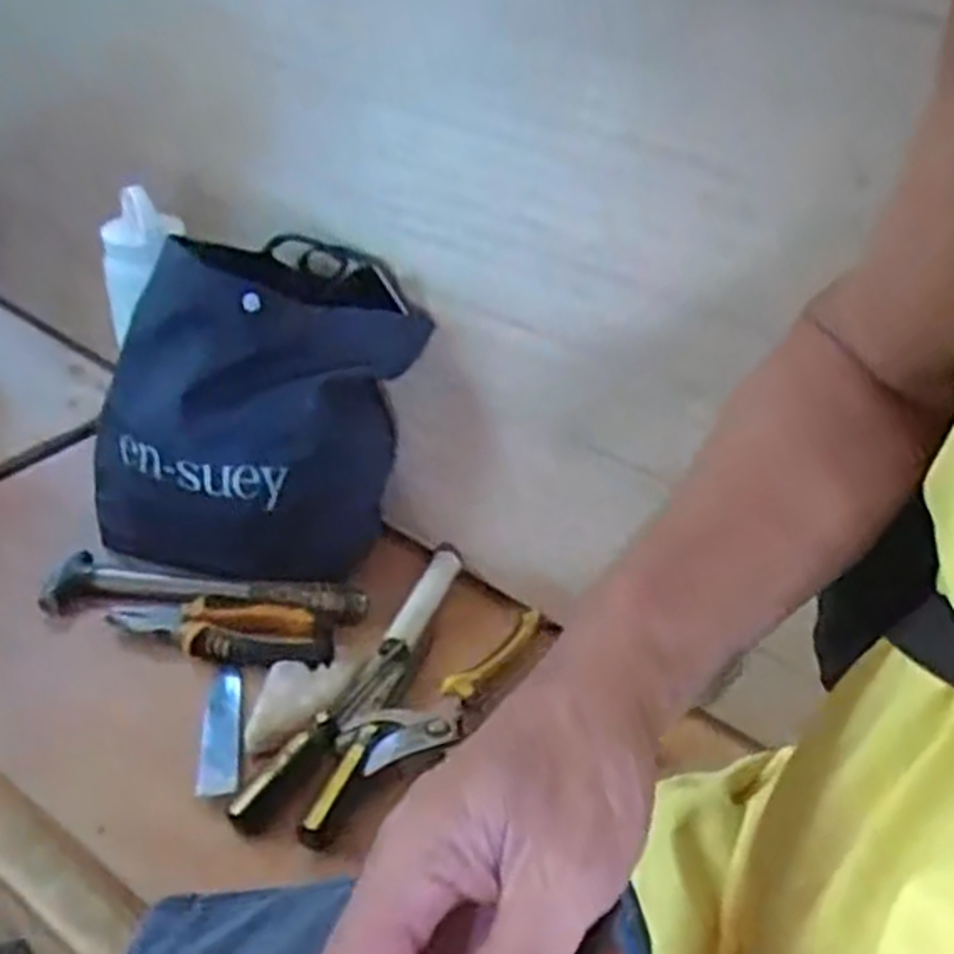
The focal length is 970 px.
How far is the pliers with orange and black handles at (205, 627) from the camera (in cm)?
69.4
